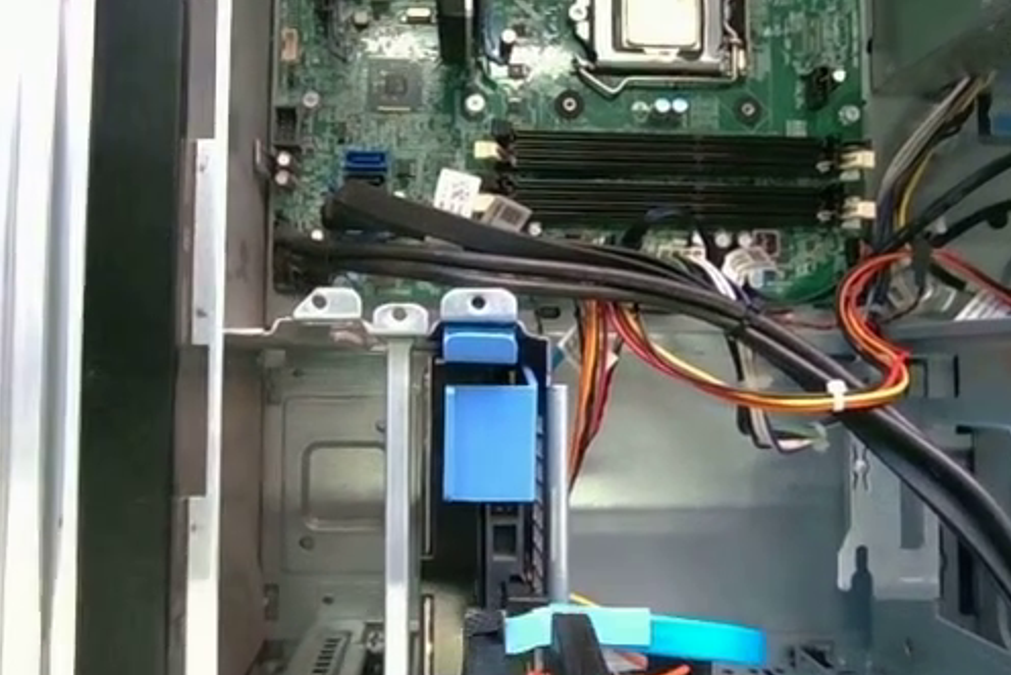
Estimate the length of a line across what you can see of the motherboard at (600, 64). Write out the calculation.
Real size ≈ 24.6 cm
Edges: (276, 64), (863, 64)
Size in pixels = 863 - 276 = 587 px
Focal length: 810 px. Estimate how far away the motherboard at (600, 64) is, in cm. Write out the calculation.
Distance = focal length × real size / size in pixels = 810 × 24.6 / 587 = 33.9 cm
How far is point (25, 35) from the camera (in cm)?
33.7
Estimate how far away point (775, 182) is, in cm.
33.1
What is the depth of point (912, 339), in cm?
30.0
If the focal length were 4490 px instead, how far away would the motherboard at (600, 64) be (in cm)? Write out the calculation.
Distance = focal length × real size / size in pixels = 4490 × 24.6 / 587 = 188.2 cm
